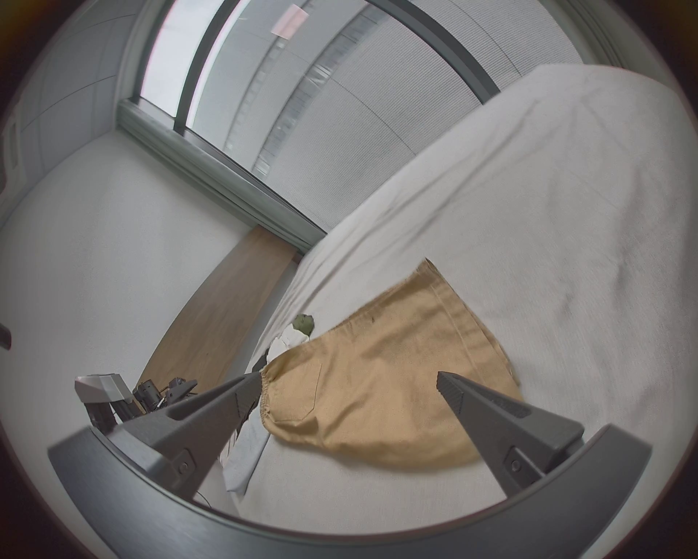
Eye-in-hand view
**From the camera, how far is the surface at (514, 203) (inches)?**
About 8.3 in from the camera.

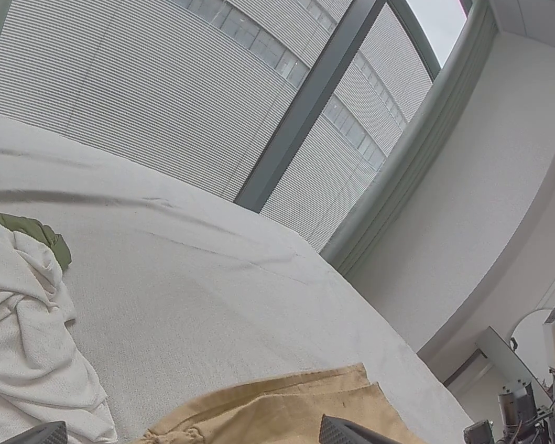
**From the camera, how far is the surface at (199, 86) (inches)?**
About 46.5 in from the camera.

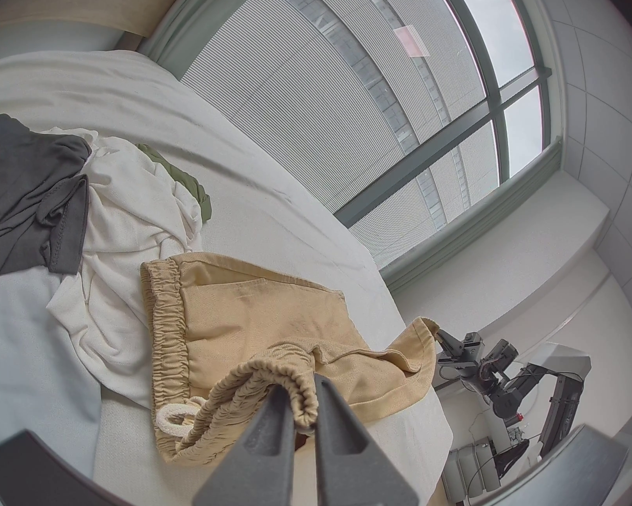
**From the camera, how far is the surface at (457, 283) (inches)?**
About 70.1 in from the camera.

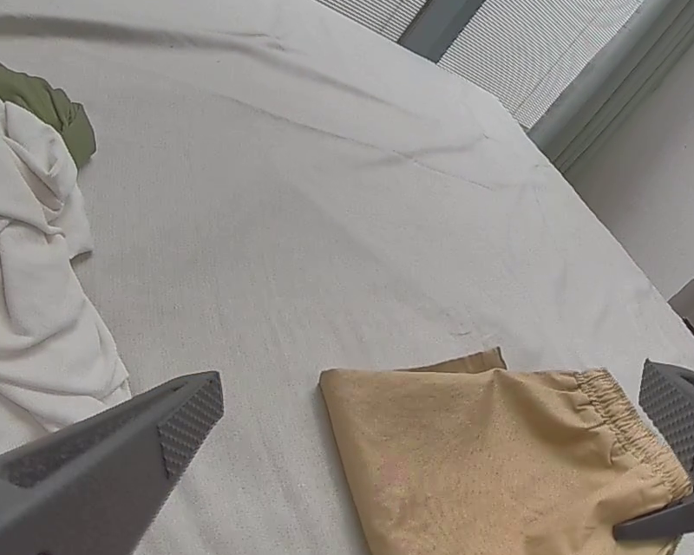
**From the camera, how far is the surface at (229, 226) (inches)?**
About 15.2 in from the camera.

